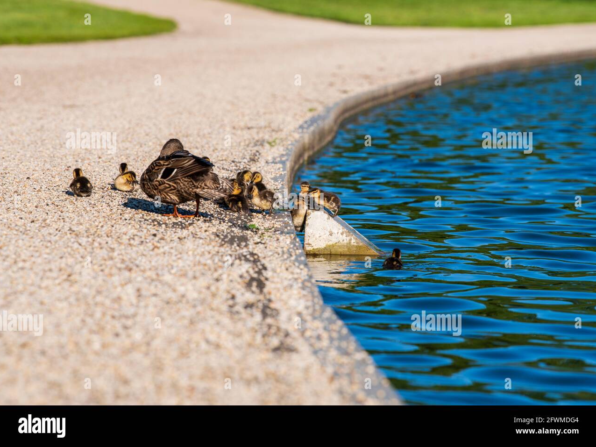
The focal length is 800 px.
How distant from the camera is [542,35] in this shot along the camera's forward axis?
34.8 m

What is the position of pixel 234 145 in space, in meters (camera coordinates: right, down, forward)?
(-1.03, -1.28, 13.07)

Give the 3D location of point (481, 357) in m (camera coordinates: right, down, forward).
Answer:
(1.43, 1.05, 6.27)

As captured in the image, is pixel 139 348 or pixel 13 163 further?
pixel 13 163

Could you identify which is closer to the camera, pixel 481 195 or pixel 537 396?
pixel 537 396

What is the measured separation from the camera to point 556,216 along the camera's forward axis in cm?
1079

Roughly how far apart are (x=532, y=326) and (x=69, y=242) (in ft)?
13.9

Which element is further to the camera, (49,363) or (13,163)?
(13,163)

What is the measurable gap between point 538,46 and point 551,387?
88.1 feet

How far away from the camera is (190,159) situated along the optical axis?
28.3 feet

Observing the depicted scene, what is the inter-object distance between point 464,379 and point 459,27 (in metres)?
34.7

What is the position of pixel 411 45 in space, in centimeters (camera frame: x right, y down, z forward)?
(427, -670, 3009)

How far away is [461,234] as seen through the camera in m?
9.97

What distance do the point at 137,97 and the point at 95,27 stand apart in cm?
1692

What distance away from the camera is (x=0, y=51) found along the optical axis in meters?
26.8

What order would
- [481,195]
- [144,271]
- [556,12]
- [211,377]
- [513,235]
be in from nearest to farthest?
1. [211,377]
2. [144,271]
3. [513,235]
4. [481,195]
5. [556,12]

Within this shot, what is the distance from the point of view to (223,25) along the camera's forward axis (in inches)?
1485

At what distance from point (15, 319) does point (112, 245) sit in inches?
75.0

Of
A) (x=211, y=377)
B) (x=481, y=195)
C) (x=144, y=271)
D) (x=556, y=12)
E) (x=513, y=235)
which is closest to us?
(x=211, y=377)

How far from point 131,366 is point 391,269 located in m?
4.10

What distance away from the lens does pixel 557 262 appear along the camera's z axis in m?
8.79

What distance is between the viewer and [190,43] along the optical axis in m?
30.6

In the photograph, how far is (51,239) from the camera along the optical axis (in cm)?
757
